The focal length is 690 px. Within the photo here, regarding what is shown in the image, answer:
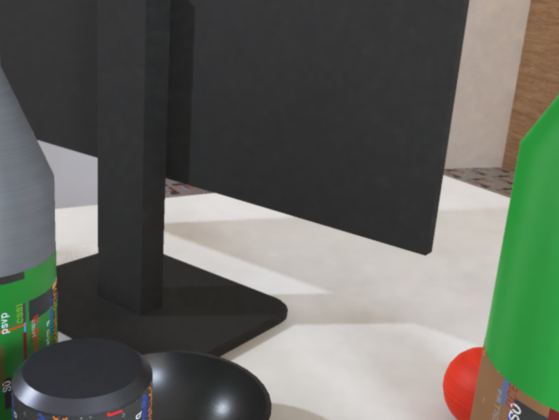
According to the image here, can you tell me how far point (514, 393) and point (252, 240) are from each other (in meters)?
0.579

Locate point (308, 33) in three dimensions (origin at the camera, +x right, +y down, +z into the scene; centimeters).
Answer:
(1.9, -11.7, 45.5)

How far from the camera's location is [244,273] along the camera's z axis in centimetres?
70.8

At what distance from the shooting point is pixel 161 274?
0.586 meters

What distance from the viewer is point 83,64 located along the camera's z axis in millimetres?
598

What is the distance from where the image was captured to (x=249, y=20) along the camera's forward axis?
48.1cm

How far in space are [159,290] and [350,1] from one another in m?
0.294

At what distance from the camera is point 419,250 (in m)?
0.438

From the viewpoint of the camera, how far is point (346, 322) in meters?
0.619

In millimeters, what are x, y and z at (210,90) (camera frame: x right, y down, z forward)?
(-52, -90, 516)

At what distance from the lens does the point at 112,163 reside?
560 millimetres

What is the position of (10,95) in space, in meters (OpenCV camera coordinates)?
(-0.120, -0.051, 0.303)

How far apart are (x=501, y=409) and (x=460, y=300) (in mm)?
455

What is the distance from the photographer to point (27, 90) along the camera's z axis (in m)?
0.655

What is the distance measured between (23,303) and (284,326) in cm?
32.2

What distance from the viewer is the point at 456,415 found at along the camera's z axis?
18.37 inches
